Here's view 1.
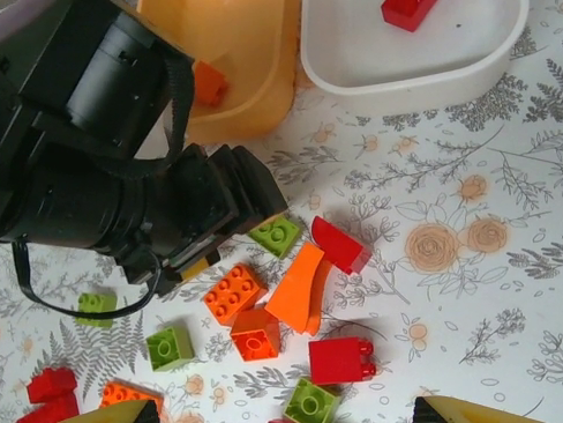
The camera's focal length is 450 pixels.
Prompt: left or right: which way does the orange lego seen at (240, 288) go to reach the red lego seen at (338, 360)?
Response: right

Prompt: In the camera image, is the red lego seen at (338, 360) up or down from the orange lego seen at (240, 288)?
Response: down

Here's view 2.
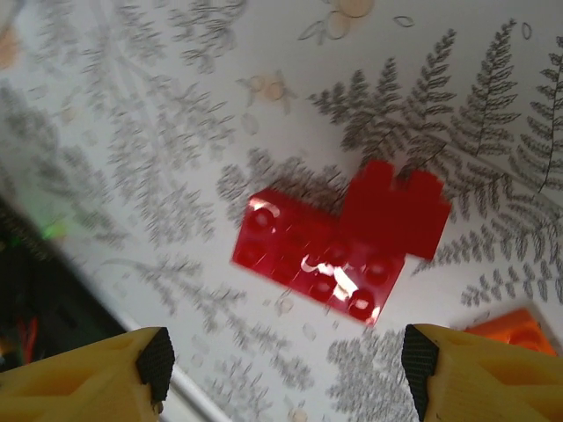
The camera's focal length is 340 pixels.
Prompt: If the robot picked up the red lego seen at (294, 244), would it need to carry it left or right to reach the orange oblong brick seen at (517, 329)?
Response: right

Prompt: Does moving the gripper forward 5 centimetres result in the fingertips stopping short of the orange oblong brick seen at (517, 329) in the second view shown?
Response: no

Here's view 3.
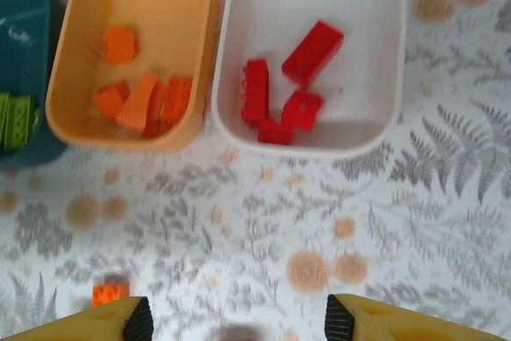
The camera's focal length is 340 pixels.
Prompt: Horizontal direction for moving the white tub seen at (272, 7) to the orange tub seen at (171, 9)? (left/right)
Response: left

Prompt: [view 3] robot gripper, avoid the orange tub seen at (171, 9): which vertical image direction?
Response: down

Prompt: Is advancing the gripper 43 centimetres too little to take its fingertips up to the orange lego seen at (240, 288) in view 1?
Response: no

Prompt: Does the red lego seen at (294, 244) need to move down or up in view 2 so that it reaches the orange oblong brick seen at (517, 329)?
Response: down

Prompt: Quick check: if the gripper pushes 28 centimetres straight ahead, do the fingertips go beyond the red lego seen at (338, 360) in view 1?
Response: yes

